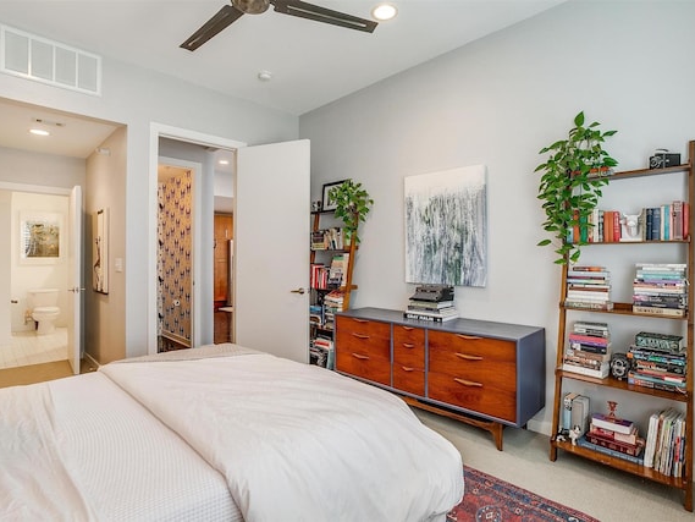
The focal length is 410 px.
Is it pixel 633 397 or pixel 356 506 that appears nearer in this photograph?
pixel 356 506

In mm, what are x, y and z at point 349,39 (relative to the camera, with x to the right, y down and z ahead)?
(16, -1561, 2882)

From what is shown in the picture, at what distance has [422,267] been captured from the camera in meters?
3.27

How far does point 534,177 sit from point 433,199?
2.46 feet

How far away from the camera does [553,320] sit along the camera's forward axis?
262 centimetres

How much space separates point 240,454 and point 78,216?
4066mm

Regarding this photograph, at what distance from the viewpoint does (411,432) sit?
1534mm

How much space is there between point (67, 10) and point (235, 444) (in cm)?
284

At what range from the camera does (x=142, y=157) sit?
325cm

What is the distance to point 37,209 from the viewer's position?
6.56 m

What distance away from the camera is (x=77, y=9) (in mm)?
2481

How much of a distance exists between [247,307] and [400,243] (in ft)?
5.01

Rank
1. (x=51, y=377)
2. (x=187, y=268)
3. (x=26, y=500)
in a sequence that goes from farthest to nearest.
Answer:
(x=187, y=268) → (x=51, y=377) → (x=26, y=500)

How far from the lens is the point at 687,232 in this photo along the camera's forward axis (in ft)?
6.63

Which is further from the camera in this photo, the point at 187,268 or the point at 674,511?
the point at 187,268

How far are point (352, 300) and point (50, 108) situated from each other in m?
2.76

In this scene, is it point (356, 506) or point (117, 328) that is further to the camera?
point (117, 328)

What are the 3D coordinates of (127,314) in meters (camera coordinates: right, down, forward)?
(-1.75, 0.43, 3.20)

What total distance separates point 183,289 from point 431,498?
4309 millimetres

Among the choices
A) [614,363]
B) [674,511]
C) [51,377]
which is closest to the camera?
[674,511]

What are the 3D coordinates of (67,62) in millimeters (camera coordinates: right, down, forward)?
(-1987, -1404, 2857)

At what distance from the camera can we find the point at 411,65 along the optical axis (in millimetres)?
3298

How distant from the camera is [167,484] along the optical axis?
41.0 inches
